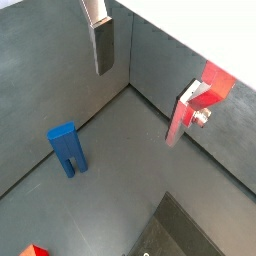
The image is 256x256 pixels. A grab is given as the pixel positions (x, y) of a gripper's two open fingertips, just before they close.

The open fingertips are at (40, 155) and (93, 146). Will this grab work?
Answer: Yes

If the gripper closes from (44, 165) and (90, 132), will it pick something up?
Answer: Yes

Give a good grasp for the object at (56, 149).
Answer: [[41, 149], [91, 135]]

